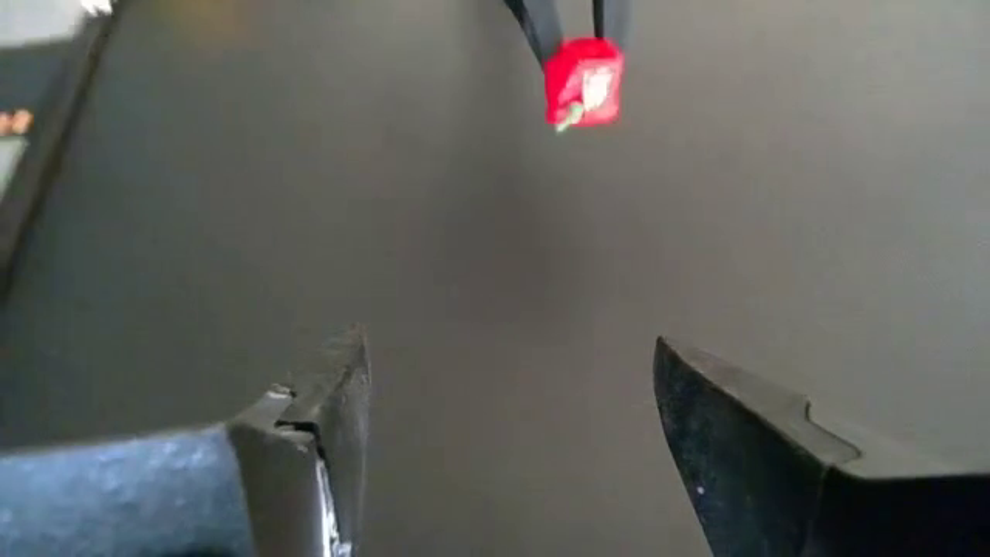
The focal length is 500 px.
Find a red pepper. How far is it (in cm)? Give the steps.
Location: (582, 70)
Edge pixels: (583, 39), (583, 126)
Apparent span = 126 − 39 = 87 px
Real span ≈ 3.3 cm
Depth = focal length × real span ÷ apparent span = 500 × 3.3 ÷ 87 = 19.0 cm
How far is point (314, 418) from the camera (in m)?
0.07
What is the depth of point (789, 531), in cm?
6.3
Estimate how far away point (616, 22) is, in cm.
20.4
